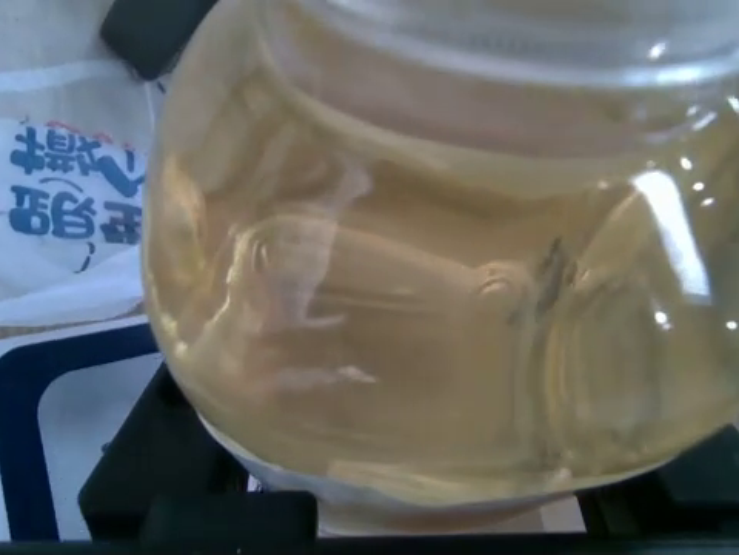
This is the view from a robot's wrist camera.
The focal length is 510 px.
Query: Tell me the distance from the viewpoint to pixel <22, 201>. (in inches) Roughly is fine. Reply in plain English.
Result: Pixel <22, 201> has a depth from the camera of 8 inches.
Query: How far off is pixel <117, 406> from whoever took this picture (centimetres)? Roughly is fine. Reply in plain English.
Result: The range from the camera to pixel <117, 406> is 16 centimetres.
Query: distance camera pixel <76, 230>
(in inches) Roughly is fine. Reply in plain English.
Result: The depth of pixel <76, 230> is 8 inches.
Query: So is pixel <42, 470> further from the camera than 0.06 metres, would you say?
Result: yes
